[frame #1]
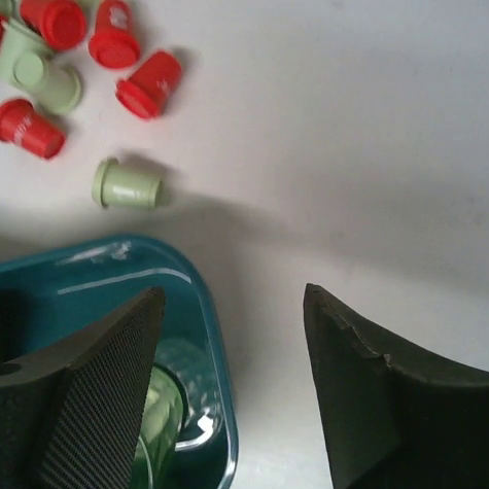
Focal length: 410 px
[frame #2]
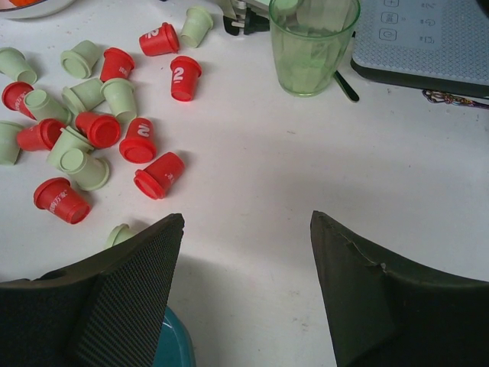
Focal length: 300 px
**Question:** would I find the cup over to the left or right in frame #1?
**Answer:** left

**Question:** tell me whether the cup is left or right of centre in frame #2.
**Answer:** left

